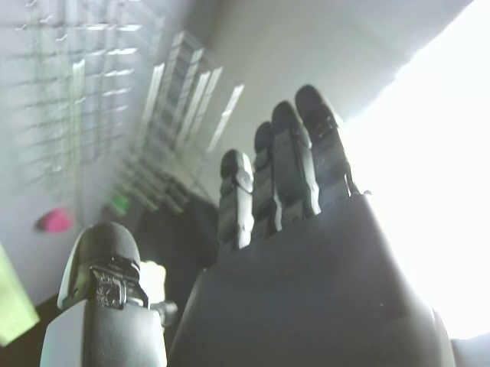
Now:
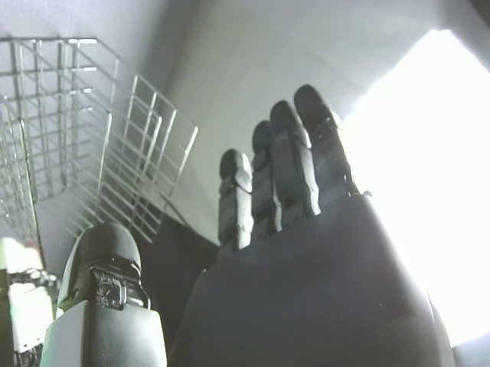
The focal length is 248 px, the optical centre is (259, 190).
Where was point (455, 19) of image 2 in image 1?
out of view
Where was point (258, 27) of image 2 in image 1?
out of view
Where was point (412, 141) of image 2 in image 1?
[455, 115]
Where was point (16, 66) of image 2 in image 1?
[63, 19]
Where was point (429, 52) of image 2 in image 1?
[480, 18]
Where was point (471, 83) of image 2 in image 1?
out of view
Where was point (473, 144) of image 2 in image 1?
out of view
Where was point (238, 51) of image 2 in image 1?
[274, 19]
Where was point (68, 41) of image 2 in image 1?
out of view
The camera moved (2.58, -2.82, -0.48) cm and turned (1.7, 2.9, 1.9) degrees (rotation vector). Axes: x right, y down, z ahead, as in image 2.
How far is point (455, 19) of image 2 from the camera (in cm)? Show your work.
In image 1: out of view, so can't triangulate
Estimated depth: about 26.6 cm
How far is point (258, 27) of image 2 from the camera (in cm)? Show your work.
In image 1: out of view, so can't triangulate
Estimated depth: about 33.1 cm
